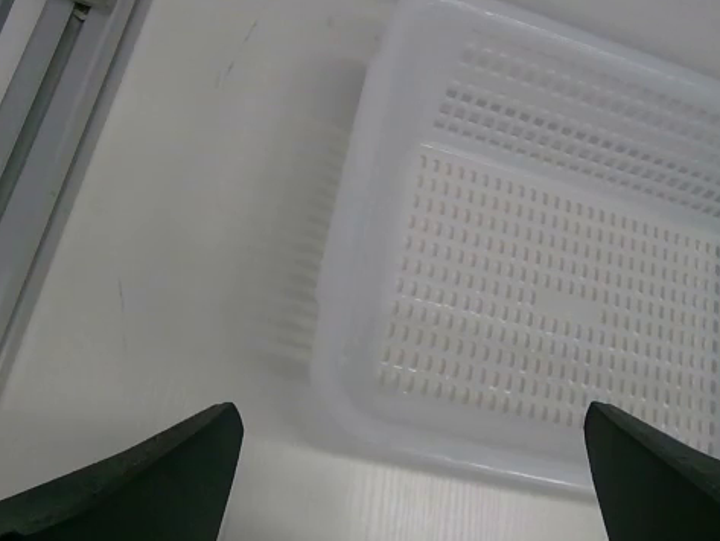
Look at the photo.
Figure out the distance from the fingertips to the white basket seen at (577, 221).
(a) 0.203m
(b) 0.336m
b
